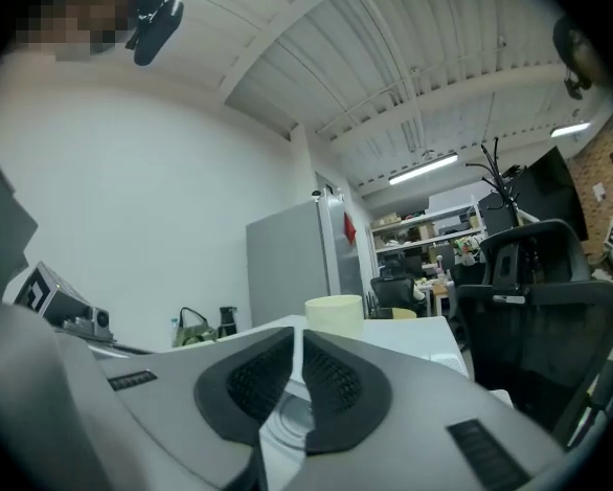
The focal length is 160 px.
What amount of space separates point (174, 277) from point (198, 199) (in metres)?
0.49

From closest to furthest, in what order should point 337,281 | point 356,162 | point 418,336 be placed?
point 418,336, point 337,281, point 356,162

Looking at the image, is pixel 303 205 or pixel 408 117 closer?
pixel 303 205

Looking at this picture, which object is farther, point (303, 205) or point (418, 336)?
point (303, 205)

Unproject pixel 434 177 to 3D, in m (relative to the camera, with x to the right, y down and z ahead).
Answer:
(2.651, -1.399, 2.636)

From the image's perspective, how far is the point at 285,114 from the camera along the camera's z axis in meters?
1.54

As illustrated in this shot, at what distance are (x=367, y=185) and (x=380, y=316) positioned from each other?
2935 mm

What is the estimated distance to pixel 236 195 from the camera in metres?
1.07

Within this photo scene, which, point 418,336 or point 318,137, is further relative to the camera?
point 318,137

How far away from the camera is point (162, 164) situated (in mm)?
687

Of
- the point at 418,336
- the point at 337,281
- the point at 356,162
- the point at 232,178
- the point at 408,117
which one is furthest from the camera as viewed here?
the point at 356,162

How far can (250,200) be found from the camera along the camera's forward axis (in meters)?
1.16

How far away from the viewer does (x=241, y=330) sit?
87.1cm

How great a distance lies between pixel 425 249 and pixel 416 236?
0.32 m

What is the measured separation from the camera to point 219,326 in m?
0.78

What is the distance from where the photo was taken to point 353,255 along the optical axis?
85.5cm

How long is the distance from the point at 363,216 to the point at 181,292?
3189 mm

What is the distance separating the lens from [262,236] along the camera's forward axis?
34.11 inches

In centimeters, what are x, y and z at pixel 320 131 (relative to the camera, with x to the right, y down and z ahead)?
(19.5, -149.2, 181.6)

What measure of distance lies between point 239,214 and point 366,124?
2002mm

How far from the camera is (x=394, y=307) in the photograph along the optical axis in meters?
1.61

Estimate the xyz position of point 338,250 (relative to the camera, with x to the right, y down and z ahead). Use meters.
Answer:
(0.135, 0.022, 0.662)

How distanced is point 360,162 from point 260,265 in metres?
2.64
